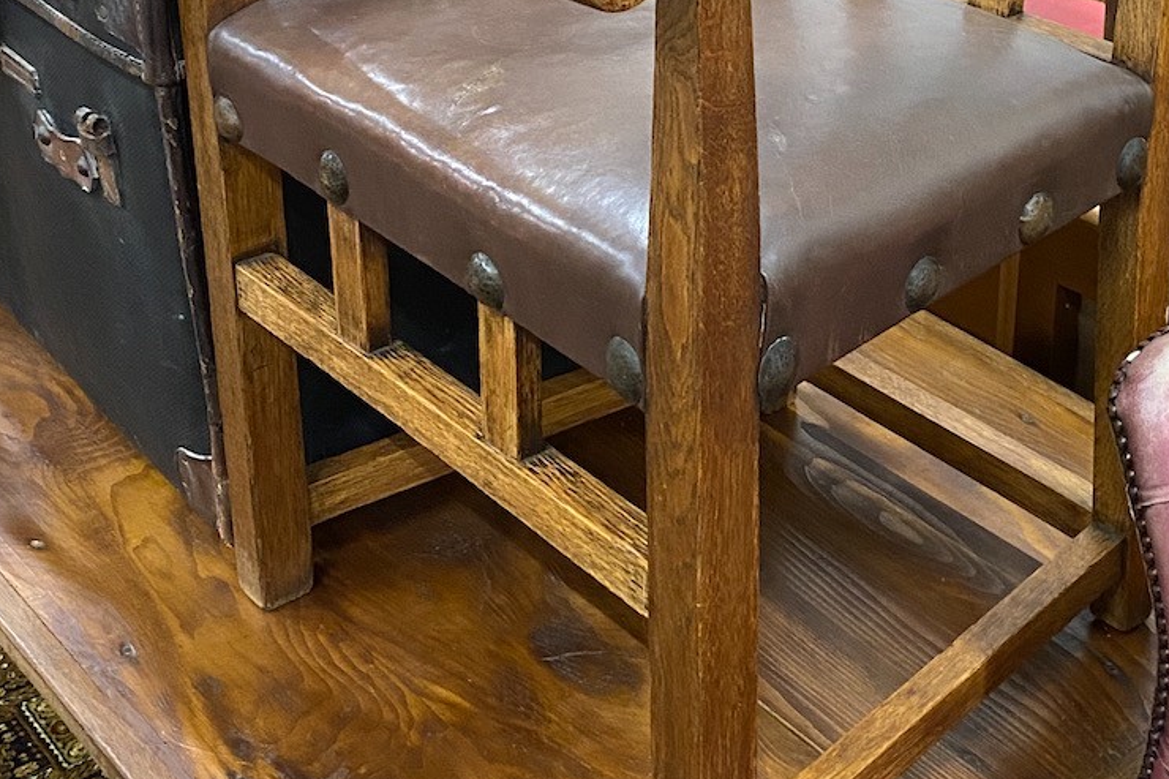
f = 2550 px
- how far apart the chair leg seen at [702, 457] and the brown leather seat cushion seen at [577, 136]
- 23 centimeters.
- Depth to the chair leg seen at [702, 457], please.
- 142 centimeters.
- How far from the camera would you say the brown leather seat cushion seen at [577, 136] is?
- 155 centimeters.
